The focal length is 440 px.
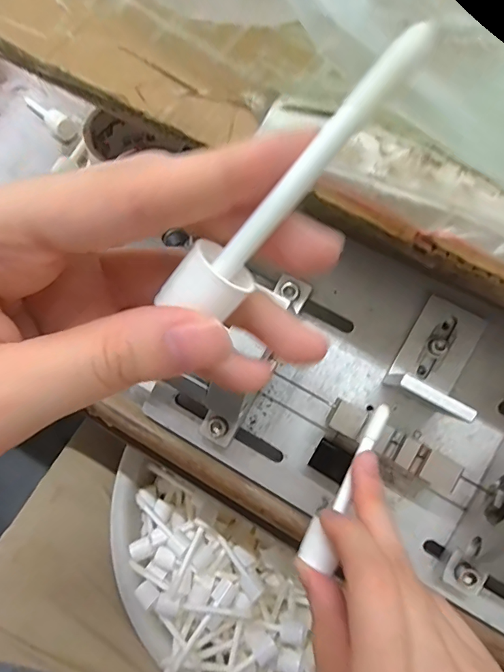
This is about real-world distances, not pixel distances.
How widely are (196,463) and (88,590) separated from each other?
0.772 feet

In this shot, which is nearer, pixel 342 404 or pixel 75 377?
pixel 75 377

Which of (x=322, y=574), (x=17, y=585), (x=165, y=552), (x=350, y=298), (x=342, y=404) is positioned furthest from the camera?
(x=165, y=552)

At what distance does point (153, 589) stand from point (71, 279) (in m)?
0.374

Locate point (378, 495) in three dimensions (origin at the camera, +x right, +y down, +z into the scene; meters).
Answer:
(0.057, 0.072, 0.198)

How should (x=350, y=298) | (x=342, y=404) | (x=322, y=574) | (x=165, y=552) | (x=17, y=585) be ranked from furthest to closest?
1. (x=165, y=552)
2. (x=17, y=585)
3. (x=350, y=298)
4. (x=342, y=404)
5. (x=322, y=574)

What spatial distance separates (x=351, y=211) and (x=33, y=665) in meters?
0.404

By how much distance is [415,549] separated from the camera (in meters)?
0.251

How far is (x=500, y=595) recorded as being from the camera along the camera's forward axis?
0.237m

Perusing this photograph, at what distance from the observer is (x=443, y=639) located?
157 mm

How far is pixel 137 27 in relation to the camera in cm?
23.9

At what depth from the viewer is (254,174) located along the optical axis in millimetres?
100

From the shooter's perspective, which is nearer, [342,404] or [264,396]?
[342,404]

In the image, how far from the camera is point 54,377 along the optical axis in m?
0.097

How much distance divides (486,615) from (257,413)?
0.170m

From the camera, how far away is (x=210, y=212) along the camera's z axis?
0.341 feet

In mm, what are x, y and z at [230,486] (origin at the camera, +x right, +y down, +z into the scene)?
(-13, 94, 275)

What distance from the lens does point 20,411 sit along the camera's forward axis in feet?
0.317

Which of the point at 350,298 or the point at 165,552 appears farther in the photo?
the point at 165,552

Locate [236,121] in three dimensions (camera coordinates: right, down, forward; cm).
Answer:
(-0.7, -10.4, 21.3)

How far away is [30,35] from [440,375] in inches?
11.63

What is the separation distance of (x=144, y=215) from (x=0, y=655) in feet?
1.331

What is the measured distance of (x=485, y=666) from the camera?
0.164 meters
